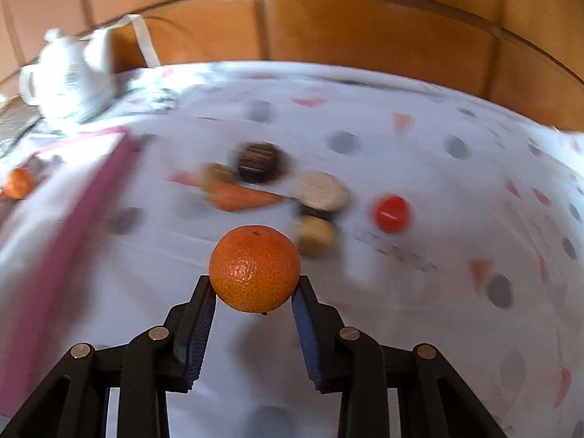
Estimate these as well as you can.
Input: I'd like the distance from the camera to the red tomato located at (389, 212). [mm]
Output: That's 171 mm.
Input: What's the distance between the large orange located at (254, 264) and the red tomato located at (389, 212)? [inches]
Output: Straight line: 4.7 in.
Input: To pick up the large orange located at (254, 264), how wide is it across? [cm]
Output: I'd estimate 3.6 cm.
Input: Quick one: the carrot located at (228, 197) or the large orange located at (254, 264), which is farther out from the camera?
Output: Farther: the carrot
